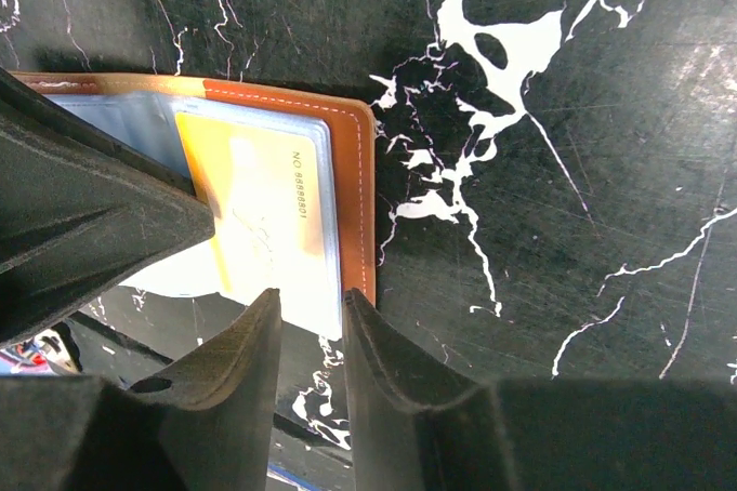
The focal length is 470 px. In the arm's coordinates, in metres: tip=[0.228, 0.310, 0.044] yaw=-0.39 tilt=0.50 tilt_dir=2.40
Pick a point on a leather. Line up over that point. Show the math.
Leather: at (344, 113)
Going straight down, the gripper lands at: (335, 258)
Gap right in the image ≈ 0.000 m
Gap up in the image ≈ 0.053 m
Image right, in the arm's axes = (cos(yaw), sin(yaw)) = (cos(-0.39), sin(-0.39)) = (0.925, -0.380)
Image up, in the arm's axes = (-sin(yaw), cos(yaw)) = (0.380, 0.925)
Move = gap right × image right + gap up × image up = 0.000 × (0.925, -0.380) + 0.053 × (0.380, 0.925) = (0.020, 0.049) m
New position = tip + move = (0.228, 0.310) + (0.020, 0.049) = (0.248, 0.359) m
Distance to move = √(0.020² + 0.049²) = 0.053 m
Lined up before moving (within 0.02 m)? 0.053 ≥ 0.02, so no
